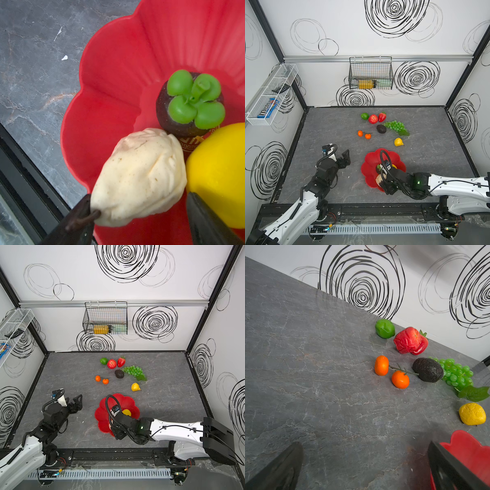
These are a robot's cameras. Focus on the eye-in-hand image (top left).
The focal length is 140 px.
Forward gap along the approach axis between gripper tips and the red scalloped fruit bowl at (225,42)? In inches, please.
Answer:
About 4.2in.
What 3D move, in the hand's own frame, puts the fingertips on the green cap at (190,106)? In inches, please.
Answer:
Right: 1.5in, up: 2.0in, forward: 1.4in.
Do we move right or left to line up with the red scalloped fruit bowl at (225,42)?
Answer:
Right.
